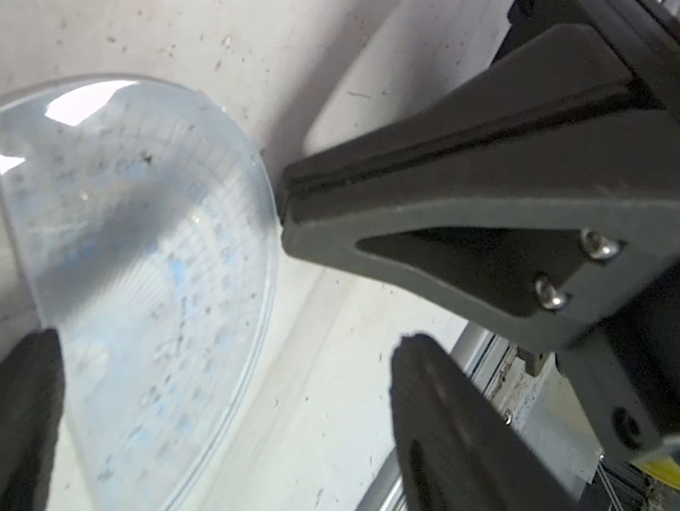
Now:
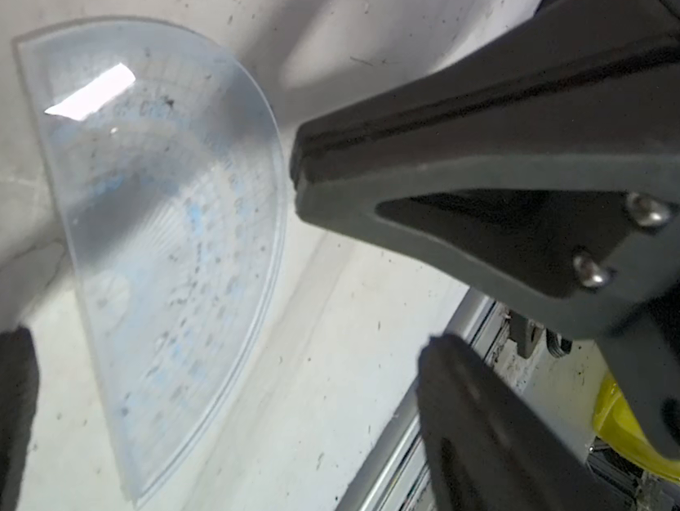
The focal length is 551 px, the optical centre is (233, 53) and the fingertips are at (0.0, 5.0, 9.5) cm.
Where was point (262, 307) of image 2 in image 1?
[254, 353]
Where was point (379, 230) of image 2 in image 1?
[359, 263]
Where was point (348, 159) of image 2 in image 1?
[330, 201]
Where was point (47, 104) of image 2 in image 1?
[14, 172]
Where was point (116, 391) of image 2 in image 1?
[96, 456]
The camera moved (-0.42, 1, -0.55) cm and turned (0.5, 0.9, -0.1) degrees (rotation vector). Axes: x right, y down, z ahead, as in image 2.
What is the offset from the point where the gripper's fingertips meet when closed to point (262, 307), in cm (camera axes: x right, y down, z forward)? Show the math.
In image 1: (254, 353)
Lens distortion: small
Corrected for the turn = (254, 353) rotated by (-0.5, -0.9, 0.1) degrees = (245, 359)
Disparity in y = 359 − 307 = 52 px
Pixels from centre = 359 − 53 = 306 px
Depth = (focal length × move down − pixels from centre × move ahead) / disparity = (551 × 1 − 306 × (-0.55)) / 52 = (551 − (-168.3)) / 52 = 719.3 / 52 = 13.8 cm
Right of the camera ≈ 0.7 cm
Down from the camera ≈ 6.0 cm
From the fingertips = (right, down, depth) − fingertips = (0.7, 6.0, 13.8) − (0.0, 5.0, 9.5) = (0.7, 1.0, 4.3) cm
If I closed now, would that point be between the fingertips? no
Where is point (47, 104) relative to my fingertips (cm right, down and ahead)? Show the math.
In image 1: (14, 172)
Lens distortion: small
Corrected for the turn = (14, 172) rotated by (-0.5, -0.9, 0.1) degrees = (3, 177)
Disparity in y = 177 − 104 = 73 px
Pixels from centre = 177 − 53 = 124 px
Depth = (focal length × move down − pixels from centre × move ahead) / disparity = (551 × 1 − 124 × (-0.55)) / 73 = (551 − (-68.2)) / 73 = 619.2 / 73 = 8.5 cm
Right of the camera = (x − centre x) × depth / focal length = (47 − 233) × 8.5 / 551 = -2.9 cm
Down from the camera = (y − centre y) × depth / focal length = (104 − 53) × 8.5 / 551 = 0.8 cm
From the fingertips = (right, down, depth) − fingertips = (-2.9, 0.8, 8.5) − (0.0, 5.0, 9.5) = (-2.9, -4.2, -1.0) cm
If I closed now, would that point be between the fingertips? no
